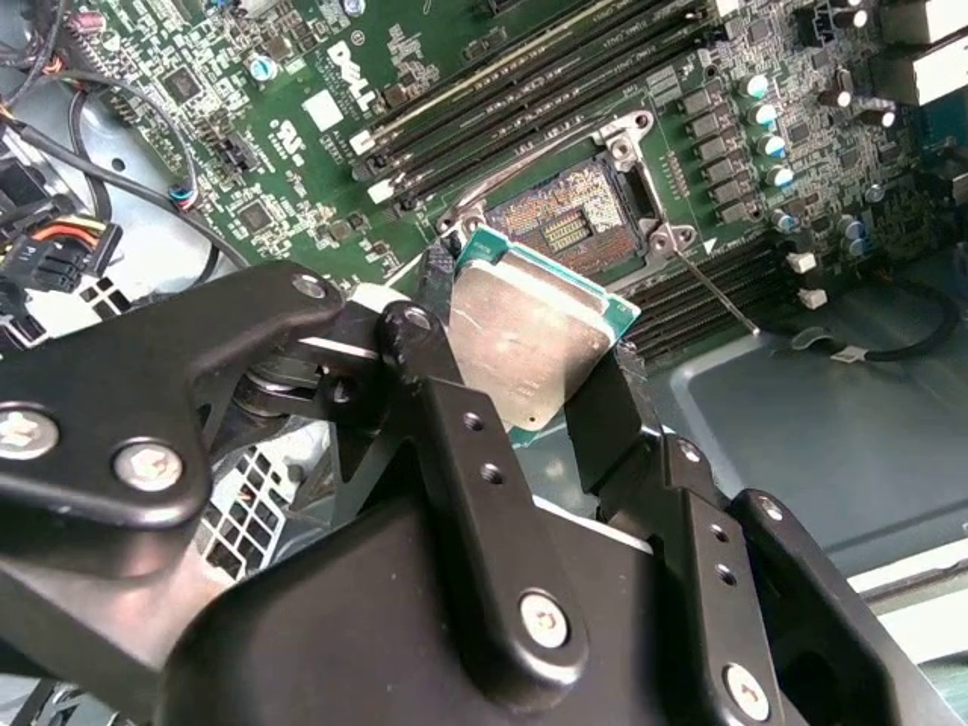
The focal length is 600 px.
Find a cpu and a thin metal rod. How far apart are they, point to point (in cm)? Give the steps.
Cpu: at (537, 341), depth ≈ 14.4 cm
Thin metal rod: at (711, 289), depth ≈ 27.0 cm
Offset in the image plane ≈ 9.4 cm
Depth offset = 27.0 - 14.4 = 12.6 cm
Distance = sqrt(offset in the image plane^2 + depth offset^2) = sqrt(9.4^2 + 12.6^2) = 15.7 cm
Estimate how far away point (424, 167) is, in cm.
25.4
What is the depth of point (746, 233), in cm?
27.4
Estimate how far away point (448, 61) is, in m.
0.239
